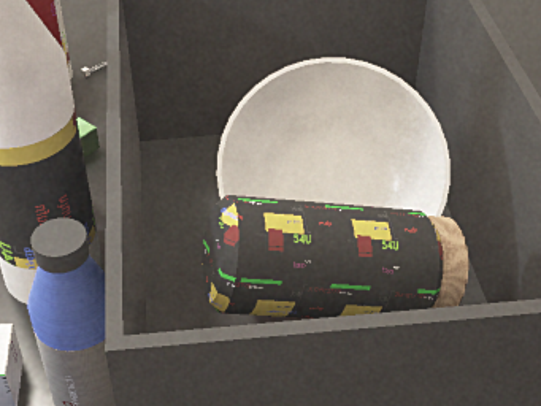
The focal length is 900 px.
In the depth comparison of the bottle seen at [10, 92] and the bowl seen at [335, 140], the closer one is the bottle.
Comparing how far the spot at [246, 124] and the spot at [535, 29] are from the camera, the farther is the spot at [535, 29].
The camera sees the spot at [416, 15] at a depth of 74.7 cm.
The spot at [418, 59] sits 77.6 cm from the camera.
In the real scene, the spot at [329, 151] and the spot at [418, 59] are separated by 19.2 cm, point to point.
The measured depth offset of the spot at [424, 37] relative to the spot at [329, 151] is 12.8 cm.
